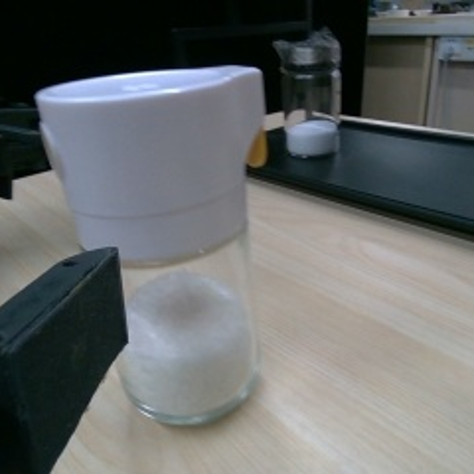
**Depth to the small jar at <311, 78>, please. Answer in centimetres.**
41.2

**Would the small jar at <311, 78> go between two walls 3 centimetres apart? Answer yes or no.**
no

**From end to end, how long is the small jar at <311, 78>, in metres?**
0.109

